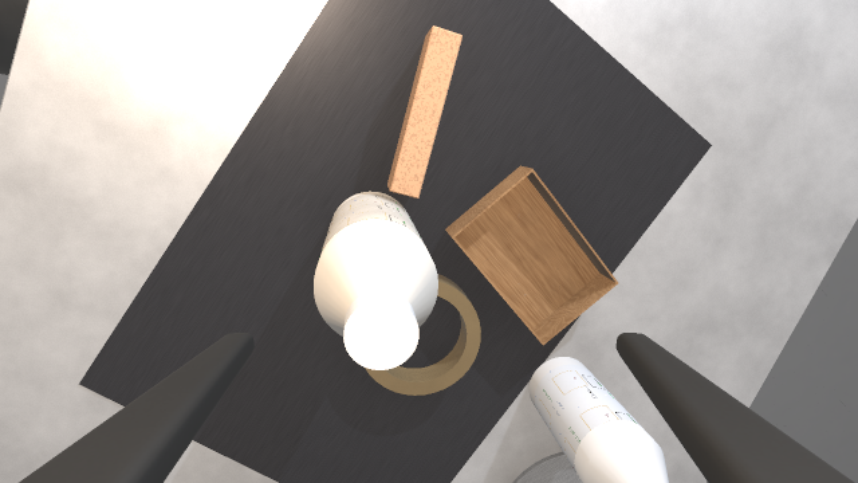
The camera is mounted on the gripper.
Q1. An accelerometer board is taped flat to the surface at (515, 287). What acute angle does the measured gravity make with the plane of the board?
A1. 90°

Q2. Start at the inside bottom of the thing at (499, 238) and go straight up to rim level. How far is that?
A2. 2.8 cm

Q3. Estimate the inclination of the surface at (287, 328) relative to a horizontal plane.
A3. 0°

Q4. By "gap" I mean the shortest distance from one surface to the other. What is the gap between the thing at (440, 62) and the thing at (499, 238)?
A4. 4.1 cm

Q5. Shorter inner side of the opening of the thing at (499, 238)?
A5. 7.6 cm

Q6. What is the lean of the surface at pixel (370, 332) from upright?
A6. 90°

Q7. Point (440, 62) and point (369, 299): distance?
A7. 20.0 cm

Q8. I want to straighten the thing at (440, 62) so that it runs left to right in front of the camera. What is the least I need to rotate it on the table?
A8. 74°

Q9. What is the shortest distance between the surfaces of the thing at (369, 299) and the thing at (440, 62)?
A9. 0.7 cm

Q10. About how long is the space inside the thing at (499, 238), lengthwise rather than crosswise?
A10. 11.7 cm

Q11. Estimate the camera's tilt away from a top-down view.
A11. 15°

